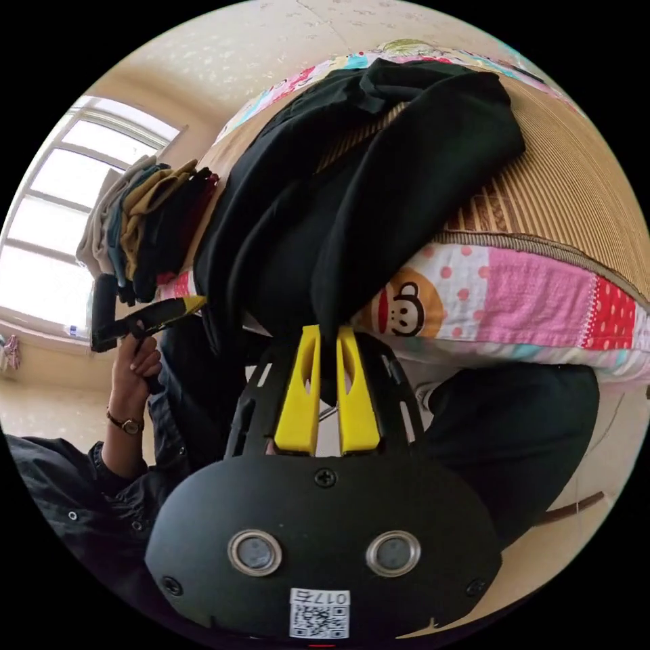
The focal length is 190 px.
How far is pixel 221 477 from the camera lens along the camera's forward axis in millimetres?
41

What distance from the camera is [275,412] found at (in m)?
0.069

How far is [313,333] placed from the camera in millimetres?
110

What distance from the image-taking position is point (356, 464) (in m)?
0.047

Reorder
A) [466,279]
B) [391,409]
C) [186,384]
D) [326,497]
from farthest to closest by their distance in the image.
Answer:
[186,384]
[466,279]
[391,409]
[326,497]

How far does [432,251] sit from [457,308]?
48 mm

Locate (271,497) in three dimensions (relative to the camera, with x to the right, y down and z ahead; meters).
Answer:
(-0.014, 0.045, 0.038)

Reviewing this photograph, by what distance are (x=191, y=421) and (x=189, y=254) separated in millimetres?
352

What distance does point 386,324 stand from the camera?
0.145 m

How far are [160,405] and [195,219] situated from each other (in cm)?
42.3

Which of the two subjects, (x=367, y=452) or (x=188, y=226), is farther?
(x=188, y=226)

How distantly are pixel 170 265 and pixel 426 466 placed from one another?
1.705ft

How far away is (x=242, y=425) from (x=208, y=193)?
1.850 ft

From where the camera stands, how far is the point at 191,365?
1.055 ft

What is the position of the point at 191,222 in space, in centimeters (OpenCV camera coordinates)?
(-31.9, -26.1, 34.4)

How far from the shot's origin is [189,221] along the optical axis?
337mm

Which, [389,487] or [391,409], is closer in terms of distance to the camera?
[389,487]

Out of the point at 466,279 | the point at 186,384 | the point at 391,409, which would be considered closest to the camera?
the point at 391,409

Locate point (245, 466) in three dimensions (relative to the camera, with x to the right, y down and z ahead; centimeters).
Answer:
(-2.4, 4.0, 4.5)

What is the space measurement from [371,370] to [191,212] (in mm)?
519

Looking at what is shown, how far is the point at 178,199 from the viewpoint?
29.4 centimetres

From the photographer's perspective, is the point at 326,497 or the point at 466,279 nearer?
the point at 326,497

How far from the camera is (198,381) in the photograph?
31.4cm
